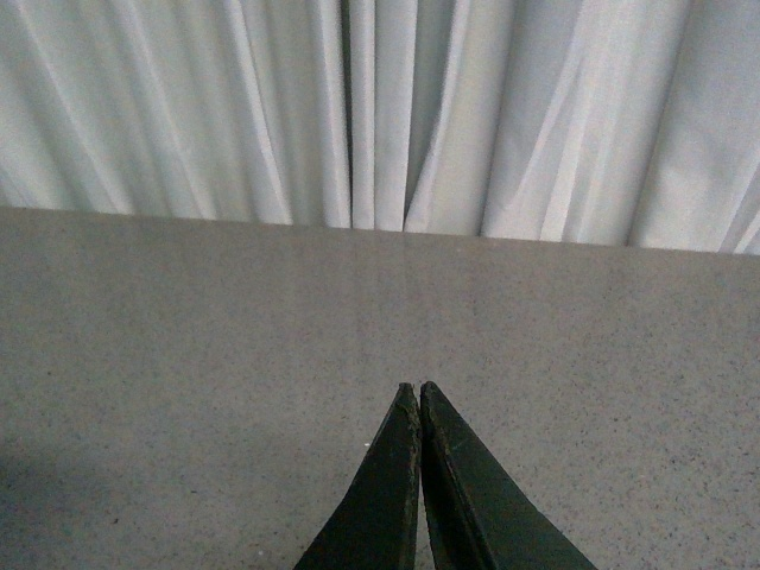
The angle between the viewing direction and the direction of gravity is 56 degrees.
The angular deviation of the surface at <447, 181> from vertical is 5 degrees.
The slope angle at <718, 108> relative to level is 82 degrees.
